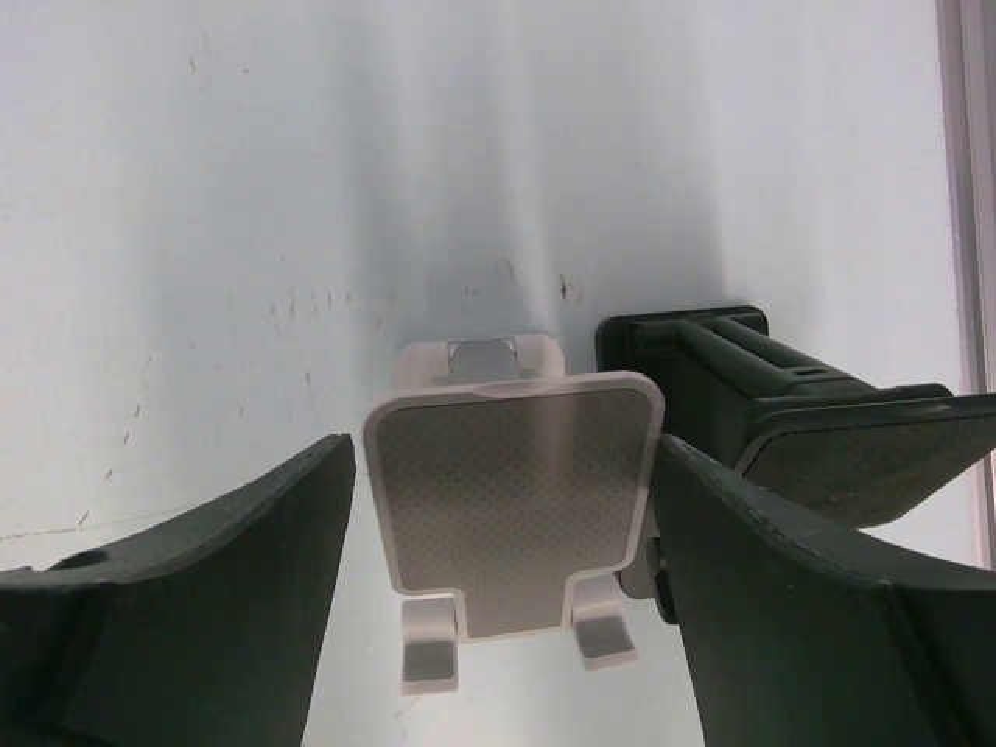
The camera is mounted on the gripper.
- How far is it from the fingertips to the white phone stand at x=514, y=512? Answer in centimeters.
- 1.6 cm
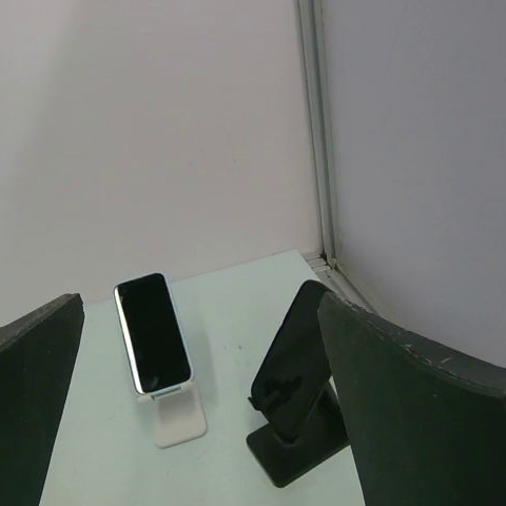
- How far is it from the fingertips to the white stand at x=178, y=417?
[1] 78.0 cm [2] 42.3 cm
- [2] 42.3 cm
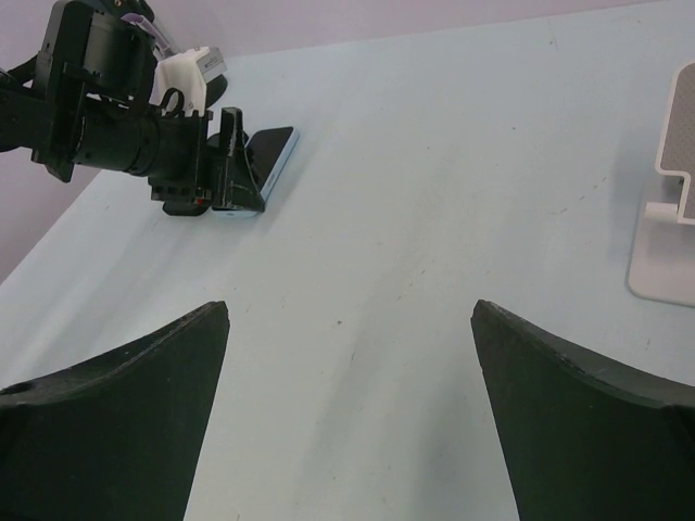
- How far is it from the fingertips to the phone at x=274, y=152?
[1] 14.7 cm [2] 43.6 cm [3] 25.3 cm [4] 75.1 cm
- [2] 43.6 cm
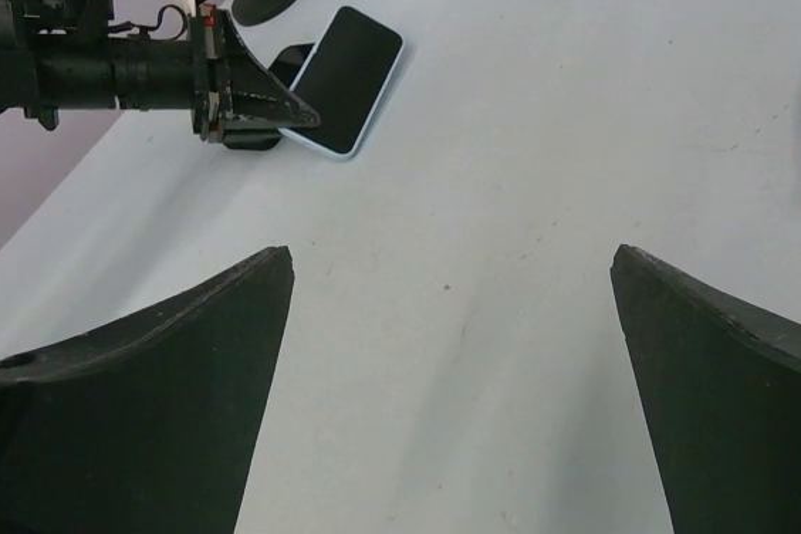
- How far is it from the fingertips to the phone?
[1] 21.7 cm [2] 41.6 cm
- [2] 41.6 cm
